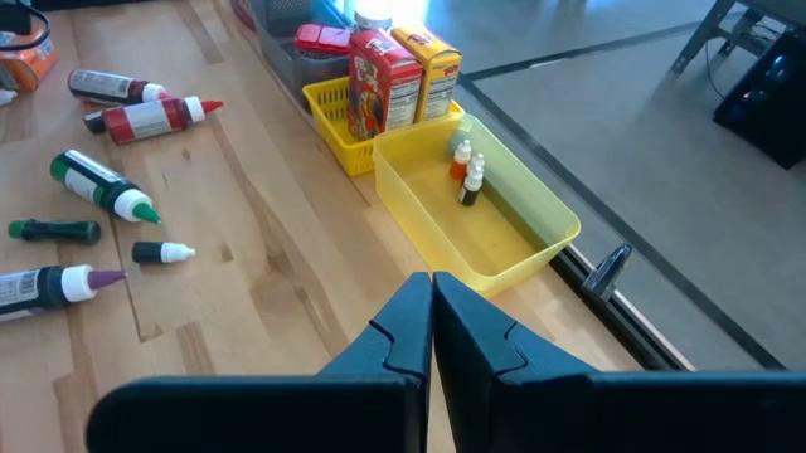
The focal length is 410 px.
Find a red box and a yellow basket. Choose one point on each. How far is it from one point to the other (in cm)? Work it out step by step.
Red box: pixel (384, 68), depth: about 38.0 cm
Yellow basket: pixel (325, 93), depth: about 46.6 cm
Difference in the image plane: about 7.1 cm
Depth difference = 46.6 - 38.0 = 8.6 cm
Total distance = sqrt(difference in the image plane^2 + depth difference^2) = sqrt(7.1^2 + 8.6^2) = 11.2 cm
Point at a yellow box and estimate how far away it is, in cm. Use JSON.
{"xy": [432, 50], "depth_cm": 39.7}
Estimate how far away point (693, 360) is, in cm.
129.7
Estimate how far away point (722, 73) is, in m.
2.506
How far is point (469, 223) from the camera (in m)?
0.432
